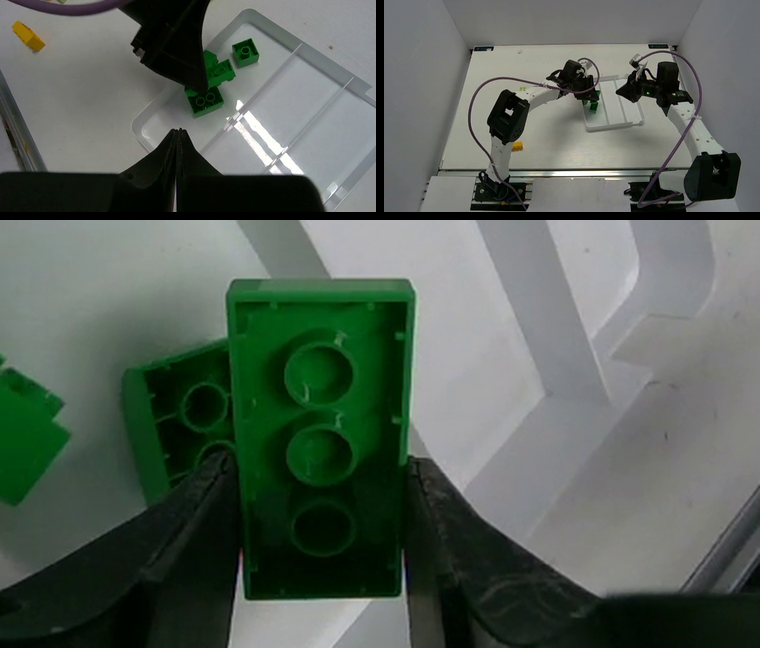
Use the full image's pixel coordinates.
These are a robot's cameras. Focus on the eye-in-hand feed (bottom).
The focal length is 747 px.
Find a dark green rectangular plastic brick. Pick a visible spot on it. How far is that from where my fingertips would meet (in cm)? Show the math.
Where the fingertips would meet: at (322, 473), depth ≈ 14.9 cm
Dark green rectangular plastic brick: at (319, 383), depth ≈ 13.4 cm
Ahead = object depth − fingertip depth = 13.4 − 14.9 = -1.5 cm
Right of the fingertips ≈ 0.0 cm
Down from the fingertips ≈ -1.8 cm
Distance = √(ahead² + right² + down²) = √((-1.5)² + 0.0² + (-1.8)²) = 2.3 cm
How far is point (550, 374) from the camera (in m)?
0.301
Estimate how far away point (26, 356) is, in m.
0.180
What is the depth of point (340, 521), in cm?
14.4
